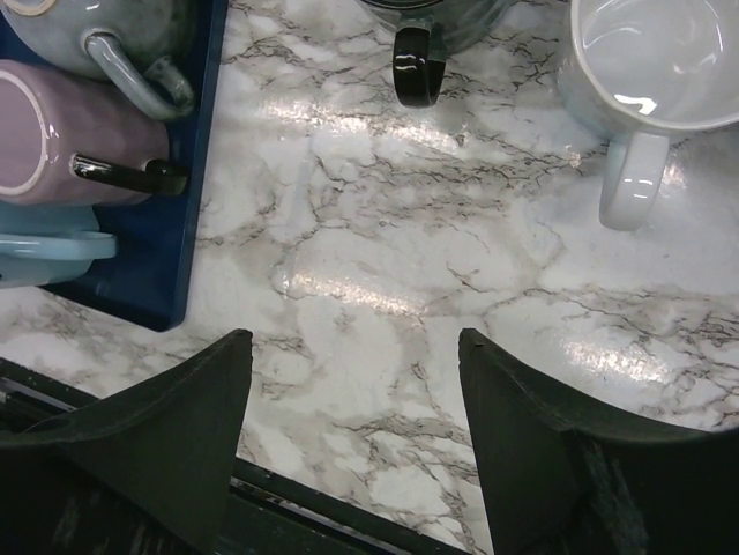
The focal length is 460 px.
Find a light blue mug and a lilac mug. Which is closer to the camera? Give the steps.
Light blue mug: pixel (50, 243), depth ≈ 29.1 cm
Lilac mug: pixel (77, 145), depth ≈ 26.2 cm
Compare the depths: 26.2 < 29.1
Answer: lilac mug
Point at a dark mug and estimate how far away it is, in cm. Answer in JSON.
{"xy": [432, 29], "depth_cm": 19.6}
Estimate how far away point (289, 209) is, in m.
0.313
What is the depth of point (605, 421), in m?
0.073
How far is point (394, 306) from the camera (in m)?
0.304
